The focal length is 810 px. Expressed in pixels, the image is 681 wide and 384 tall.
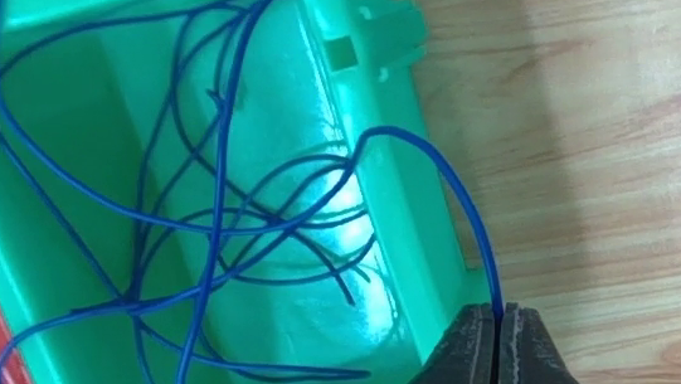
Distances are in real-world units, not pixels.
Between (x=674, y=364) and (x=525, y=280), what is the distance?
60mm

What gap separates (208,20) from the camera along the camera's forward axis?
0.919ft

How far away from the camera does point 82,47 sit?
0.283m

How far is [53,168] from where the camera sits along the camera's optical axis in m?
0.251

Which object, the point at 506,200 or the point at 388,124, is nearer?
the point at 388,124

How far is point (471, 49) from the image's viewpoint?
0.260m

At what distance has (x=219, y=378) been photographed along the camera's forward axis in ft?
1.026

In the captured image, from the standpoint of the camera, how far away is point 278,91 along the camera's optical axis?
0.280 meters

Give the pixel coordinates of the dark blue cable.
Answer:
(210, 236)

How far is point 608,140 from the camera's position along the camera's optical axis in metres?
0.253

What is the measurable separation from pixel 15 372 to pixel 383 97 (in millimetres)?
133

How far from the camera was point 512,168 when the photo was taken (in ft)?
0.872

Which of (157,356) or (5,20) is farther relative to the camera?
(157,356)

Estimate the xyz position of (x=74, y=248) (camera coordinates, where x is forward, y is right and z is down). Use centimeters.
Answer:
(25.7, -7.6, 1.7)

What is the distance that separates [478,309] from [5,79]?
16.1 cm

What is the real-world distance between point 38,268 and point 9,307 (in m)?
0.013

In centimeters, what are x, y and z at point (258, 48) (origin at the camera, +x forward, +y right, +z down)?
(27.9, -2.5, -4.7)

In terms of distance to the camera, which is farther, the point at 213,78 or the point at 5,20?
the point at 213,78
